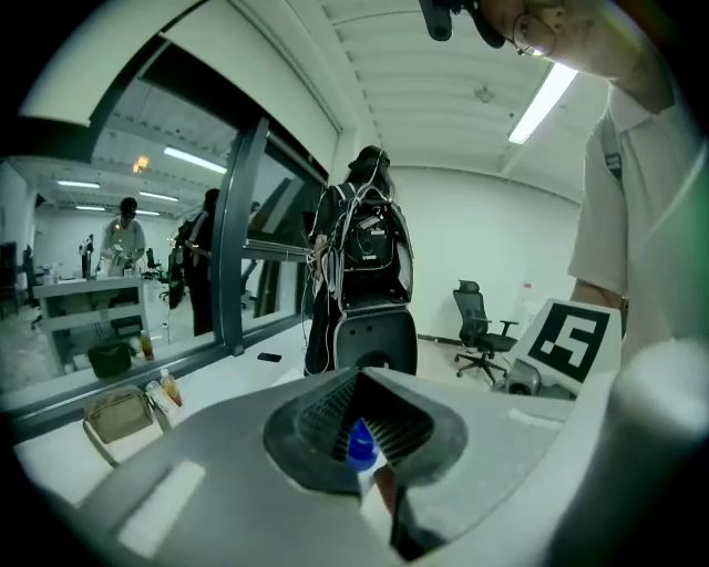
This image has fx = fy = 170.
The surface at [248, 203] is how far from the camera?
84 cm

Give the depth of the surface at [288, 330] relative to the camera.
143 cm

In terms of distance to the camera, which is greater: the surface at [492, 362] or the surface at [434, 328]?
the surface at [434, 328]

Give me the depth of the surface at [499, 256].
191 cm

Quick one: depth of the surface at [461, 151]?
175 cm

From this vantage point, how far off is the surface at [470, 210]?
199 cm

